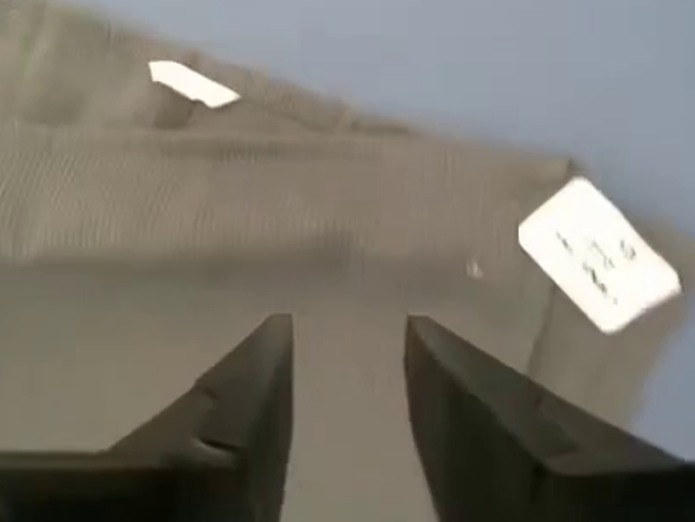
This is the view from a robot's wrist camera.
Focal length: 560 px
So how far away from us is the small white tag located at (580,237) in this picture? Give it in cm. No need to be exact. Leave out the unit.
21
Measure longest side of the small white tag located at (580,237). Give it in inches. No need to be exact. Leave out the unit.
2
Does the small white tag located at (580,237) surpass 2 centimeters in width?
yes
